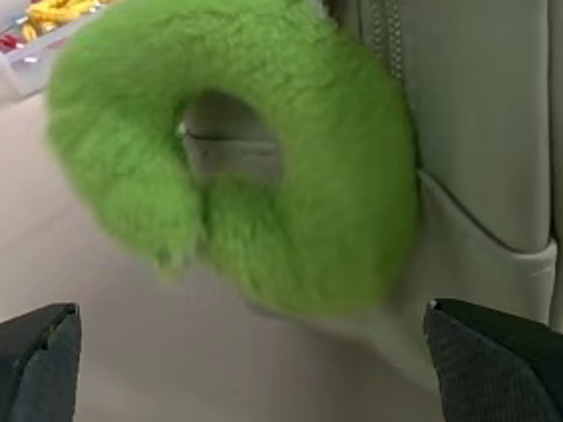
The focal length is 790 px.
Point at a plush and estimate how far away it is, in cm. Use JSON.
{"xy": [313, 243], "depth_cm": 12.9}
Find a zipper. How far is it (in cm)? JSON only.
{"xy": [380, 30], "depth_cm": 12.0}
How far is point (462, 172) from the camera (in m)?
0.120
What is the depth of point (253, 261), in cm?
13.5
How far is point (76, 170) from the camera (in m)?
0.138
